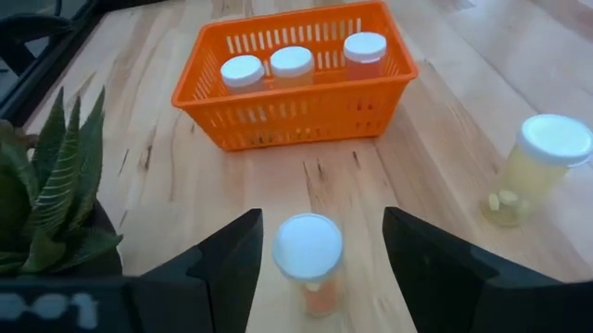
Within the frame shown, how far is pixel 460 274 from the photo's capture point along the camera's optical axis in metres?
0.063

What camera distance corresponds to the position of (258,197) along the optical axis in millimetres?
203

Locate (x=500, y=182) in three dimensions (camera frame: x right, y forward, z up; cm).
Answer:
(10.6, 15.6, -0.7)

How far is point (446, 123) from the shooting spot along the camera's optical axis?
8.75 inches

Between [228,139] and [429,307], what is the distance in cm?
17.6

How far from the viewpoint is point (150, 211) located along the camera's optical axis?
208 millimetres

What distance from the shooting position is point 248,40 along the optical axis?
262 mm

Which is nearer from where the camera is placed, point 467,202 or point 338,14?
point 467,202

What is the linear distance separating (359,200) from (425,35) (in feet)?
0.699

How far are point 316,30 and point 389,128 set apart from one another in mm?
107

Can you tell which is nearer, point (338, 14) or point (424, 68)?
point (338, 14)

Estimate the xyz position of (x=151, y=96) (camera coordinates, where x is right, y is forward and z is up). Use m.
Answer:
(-0.148, 0.301, 0.073)

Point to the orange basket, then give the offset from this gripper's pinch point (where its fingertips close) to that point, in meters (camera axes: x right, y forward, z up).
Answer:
[296, 110], offset (-0.011, 0.083, 0.057)

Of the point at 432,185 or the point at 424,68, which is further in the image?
the point at 424,68

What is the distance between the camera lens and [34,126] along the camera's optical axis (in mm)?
296

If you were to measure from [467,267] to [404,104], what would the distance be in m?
0.199

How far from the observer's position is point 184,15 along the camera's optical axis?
426mm

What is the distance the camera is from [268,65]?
10.80 inches
